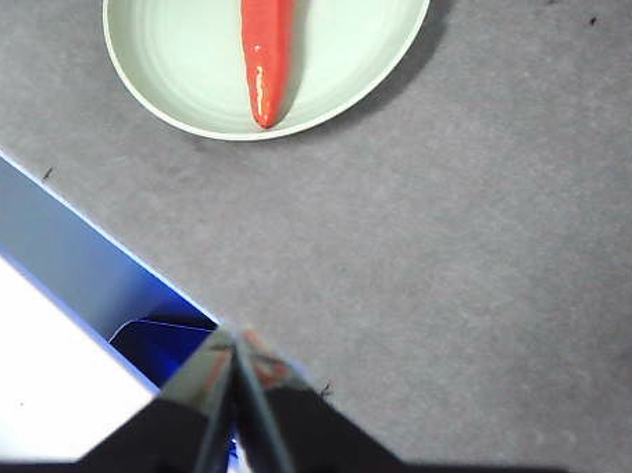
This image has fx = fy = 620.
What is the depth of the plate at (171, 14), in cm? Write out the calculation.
Actual span ≈ 19.2 cm
Edge pixels: (103, 14), (424, 14)
Apparent span = 424 - 103 = 321 px
Distance from the camera = focal length · actual span / apparent span = 620 · 19.2 / 321 = 37.1 cm
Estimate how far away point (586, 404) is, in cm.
29.5
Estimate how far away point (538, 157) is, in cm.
32.9
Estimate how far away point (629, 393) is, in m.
0.29
